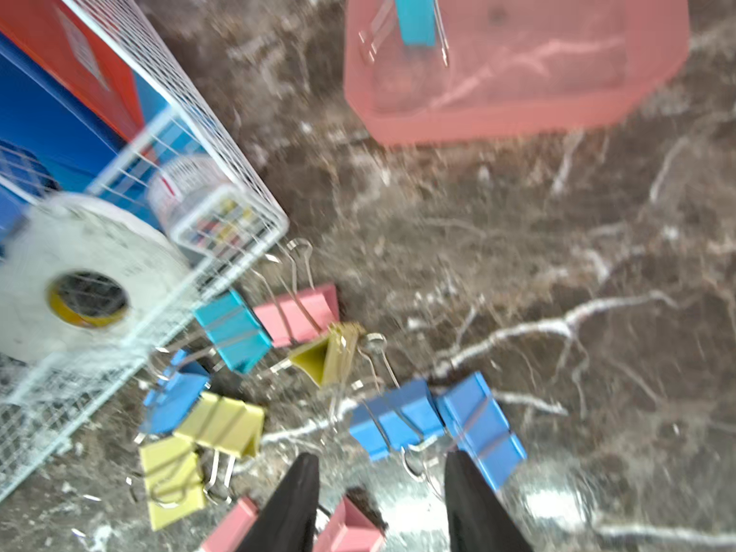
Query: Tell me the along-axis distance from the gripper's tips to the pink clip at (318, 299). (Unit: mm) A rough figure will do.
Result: approximately 122 millimetres
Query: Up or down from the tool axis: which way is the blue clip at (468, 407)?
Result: down
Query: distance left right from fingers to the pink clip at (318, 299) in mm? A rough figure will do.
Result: left 40 millimetres
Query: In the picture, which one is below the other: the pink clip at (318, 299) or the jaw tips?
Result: the jaw tips
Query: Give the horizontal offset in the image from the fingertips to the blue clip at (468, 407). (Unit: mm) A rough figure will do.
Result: right 54 millimetres
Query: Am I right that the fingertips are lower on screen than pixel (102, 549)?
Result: no
